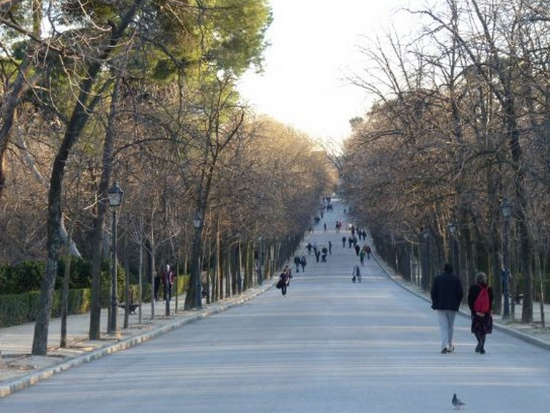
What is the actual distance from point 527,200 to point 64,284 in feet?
45.4

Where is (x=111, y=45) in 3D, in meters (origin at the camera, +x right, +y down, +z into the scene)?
(-2.95, -2.91, 20.85)

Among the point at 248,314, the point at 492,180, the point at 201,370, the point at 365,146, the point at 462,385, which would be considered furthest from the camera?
the point at 365,146

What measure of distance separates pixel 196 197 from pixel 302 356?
90.7 feet

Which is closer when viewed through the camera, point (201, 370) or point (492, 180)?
point (201, 370)

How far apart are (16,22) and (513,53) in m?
10.2

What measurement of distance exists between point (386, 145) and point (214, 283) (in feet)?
45.8

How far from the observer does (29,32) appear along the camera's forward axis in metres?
13.8

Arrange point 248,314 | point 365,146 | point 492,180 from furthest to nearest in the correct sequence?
point 365,146
point 248,314
point 492,180

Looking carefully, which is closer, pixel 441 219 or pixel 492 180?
pixel 492 180

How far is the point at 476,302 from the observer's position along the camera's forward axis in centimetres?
2316

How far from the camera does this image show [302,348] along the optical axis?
79.4ft

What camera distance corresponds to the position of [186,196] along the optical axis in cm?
4825

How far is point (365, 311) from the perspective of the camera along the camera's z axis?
4290 centimetres

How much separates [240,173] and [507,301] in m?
15.4

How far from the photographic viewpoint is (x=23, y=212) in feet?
170

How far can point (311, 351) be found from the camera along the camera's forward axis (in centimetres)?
2331

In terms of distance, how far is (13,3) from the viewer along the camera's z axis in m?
18.0

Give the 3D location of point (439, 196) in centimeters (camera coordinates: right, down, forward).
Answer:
(596, -38, 4150)

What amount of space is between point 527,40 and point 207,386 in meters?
12.1

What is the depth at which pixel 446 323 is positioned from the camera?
74.7ft

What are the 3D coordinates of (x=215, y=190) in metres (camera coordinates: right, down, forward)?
(-2.71, -0.70, 52.29)

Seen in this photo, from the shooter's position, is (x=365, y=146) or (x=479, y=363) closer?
(x=479, y=363)
